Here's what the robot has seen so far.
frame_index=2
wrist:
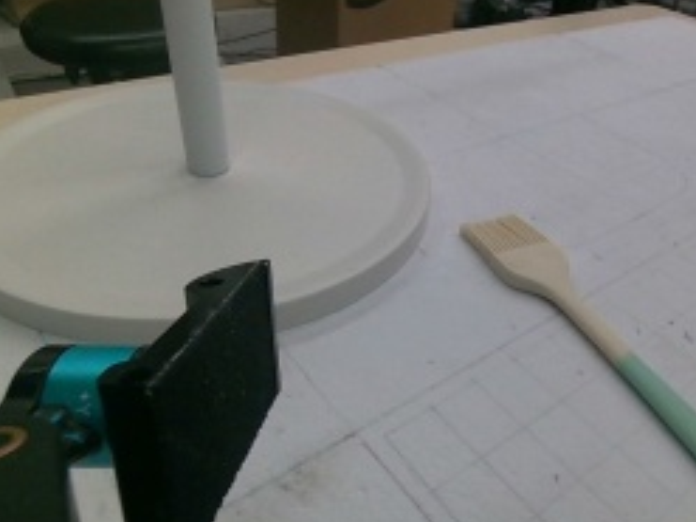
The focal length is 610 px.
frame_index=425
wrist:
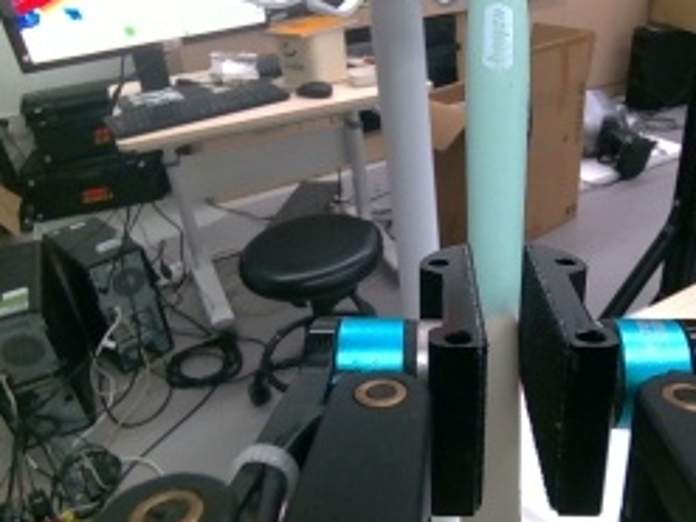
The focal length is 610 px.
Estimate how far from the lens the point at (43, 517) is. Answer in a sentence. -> The range from the camera to the point at (43, 517) is 1370 mm.
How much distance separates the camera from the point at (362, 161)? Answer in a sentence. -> The z-distance from the camera to the point at (362, 161) is 2141 mm.
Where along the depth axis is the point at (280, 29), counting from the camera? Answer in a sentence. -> The image puts the point at (280, 29) at a depth of 1717 mm.
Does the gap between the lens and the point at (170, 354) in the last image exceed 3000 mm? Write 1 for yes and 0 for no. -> 0
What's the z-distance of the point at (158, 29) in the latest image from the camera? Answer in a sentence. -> Along the camera's viewing axis, the point at (158, 29) in the latest image is 1558 mm out.
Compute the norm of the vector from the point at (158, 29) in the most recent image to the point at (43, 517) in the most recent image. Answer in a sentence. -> The point at (158, 29) in the most recent image and the point at (43, 517) in the most recent image are 1125 mm apart.
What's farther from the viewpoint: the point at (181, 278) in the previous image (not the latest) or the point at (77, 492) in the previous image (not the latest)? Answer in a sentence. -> Of the point at (181, 278) in the previous image (not the latest) and the point at (77, 492) in the previous image (not the latest), the one farther from the camera is the point at (181, 278) in the previous image (not the latest).
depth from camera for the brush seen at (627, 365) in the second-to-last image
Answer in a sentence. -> The brush seen at (627, 365) in the second-to-last image lies at roughly 210 mm from the camera.
